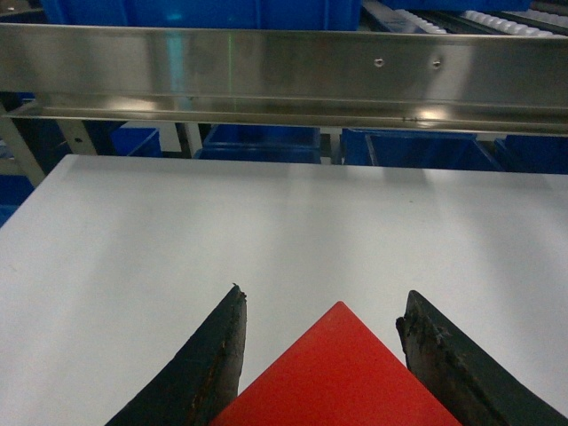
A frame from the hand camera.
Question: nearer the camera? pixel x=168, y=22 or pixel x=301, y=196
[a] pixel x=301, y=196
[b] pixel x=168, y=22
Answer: b

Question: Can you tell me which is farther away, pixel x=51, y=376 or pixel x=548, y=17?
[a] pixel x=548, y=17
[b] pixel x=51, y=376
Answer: a

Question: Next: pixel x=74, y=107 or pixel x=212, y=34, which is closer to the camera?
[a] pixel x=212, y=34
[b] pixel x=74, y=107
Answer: a

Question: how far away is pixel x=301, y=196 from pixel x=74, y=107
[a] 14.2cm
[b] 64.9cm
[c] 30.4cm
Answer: c

